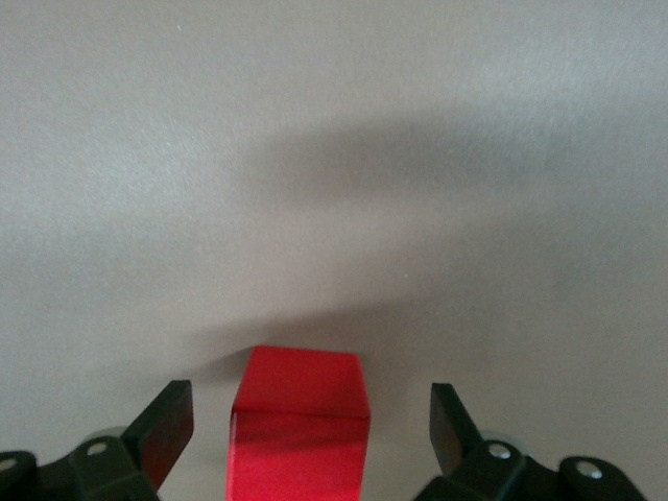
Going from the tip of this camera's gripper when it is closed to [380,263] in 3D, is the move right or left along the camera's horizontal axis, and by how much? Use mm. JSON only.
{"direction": "right", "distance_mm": 30}

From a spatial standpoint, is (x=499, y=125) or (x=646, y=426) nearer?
(x=499, y=125)

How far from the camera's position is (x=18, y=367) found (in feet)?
0.62

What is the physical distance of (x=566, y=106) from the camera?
0.564ft

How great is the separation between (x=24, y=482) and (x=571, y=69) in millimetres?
231

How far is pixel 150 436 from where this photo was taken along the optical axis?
11.9cm

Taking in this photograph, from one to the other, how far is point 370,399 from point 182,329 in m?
0.10

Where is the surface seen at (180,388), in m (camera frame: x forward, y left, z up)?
(0.143, 0.056, -0.048)

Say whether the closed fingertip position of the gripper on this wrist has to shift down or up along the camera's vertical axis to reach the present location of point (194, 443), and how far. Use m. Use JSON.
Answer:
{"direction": "down", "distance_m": 0.031}

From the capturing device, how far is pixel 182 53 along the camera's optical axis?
163mm

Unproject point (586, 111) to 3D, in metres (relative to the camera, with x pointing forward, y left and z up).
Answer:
(0.173, -0.107, 0.062)

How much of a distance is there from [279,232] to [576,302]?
0.14 metres

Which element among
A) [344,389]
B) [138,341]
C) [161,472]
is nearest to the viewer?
[161,472]

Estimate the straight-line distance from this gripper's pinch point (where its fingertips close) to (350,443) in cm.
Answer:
2.5

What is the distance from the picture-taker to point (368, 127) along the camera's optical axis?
171 millimetres

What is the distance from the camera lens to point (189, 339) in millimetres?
188

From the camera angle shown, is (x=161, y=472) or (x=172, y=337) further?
(x=172, y=337)

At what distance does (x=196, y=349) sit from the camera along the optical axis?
189 mm

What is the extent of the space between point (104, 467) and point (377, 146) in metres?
0.14

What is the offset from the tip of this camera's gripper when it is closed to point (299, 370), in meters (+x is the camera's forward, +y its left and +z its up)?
(0.009, 0.006, 0.013)

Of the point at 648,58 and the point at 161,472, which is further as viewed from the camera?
the point at 648,58

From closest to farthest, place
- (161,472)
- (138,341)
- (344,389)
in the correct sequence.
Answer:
(161,472)
(344,389)
(138,341)

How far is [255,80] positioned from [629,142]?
0.16 m

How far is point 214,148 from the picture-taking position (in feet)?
0.56

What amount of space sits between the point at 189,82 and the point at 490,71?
12.5 cm

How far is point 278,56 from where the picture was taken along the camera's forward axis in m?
0.16

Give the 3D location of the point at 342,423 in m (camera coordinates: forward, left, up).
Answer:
(0.144, -0.002, -0.060)
